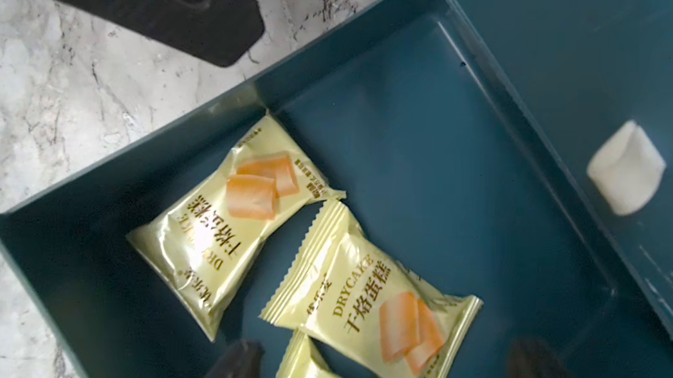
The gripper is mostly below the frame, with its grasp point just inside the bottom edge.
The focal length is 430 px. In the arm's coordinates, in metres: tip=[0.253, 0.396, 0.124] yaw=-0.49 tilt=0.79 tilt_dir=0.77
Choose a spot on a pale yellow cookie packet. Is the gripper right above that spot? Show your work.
Pale yellow cookie packet: pixel (206, 236)
Where the gripper would land: (309, 318)
Gap right in the image ≈ -0.045 m
Gap up in the image ≈ 0.031 m
Image right, in the arm's axes = (cos(yaw), sin(yaw)) = (cos(-0.49), sin(-0.49)) = (0.882, -0.471)
Image up, in the arm's axes = (-sin(yaw), cos(yaw)) = (0.471, 0.882)
Move = gap right × image right + gap up × image up = -0.045 × (0.882, -0.471) + 0.031 × (0.471, 0.882) = (-0.025, 0.049) m
New position = tip + move = (0.253, 0.396) + (-0.025, 0.049) = (0.228, 0.445) m
Distance to move = √((-0.025)² + 0.049²) = 0.055 m
Lined up (within 0.02 m)? 0.055 ≥ 0.02, so no
